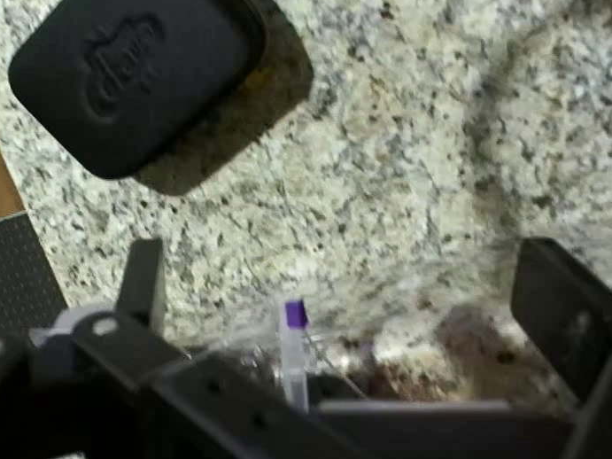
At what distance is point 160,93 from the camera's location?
1.275 feet

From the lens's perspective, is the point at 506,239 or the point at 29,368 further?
the point at 506,239

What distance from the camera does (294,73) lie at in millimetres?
395

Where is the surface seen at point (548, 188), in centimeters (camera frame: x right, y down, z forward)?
(14.1, -2.5, 40.3)

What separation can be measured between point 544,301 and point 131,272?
0.093m

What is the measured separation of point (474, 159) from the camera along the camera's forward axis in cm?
40.1

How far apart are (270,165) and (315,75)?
6.4 cm

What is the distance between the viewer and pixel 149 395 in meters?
0.091

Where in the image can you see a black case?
(135, 52)

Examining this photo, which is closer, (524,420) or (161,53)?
(524,420)

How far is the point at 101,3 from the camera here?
14.76 inches

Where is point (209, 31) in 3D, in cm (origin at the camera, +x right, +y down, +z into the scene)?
(-5.6, -11.6, 37.2)

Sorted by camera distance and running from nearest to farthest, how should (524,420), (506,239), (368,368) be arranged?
(524,420) → (368,368) → (506,239)

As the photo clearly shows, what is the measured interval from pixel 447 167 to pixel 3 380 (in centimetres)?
34.2

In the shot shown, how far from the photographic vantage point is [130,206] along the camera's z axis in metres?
0.444

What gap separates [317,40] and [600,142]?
0.170m

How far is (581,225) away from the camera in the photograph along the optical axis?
1.334 feet

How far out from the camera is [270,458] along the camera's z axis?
80mm
